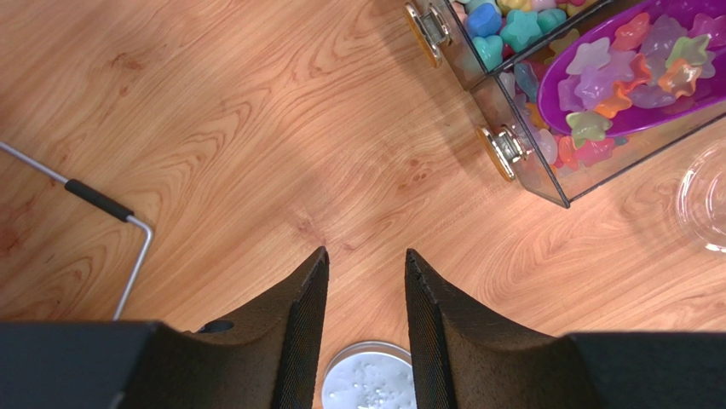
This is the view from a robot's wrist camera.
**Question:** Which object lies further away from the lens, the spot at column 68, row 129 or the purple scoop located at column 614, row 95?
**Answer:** spot at column 68, row 129

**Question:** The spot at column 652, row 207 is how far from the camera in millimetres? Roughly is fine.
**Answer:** 248

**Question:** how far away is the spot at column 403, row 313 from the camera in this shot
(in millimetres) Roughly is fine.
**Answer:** 279

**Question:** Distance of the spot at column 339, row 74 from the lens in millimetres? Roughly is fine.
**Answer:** 253

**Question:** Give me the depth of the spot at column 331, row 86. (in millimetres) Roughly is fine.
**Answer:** 255

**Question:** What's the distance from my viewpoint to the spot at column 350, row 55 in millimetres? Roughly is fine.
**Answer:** 251

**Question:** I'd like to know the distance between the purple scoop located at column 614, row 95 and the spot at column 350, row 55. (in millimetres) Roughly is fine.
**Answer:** 159

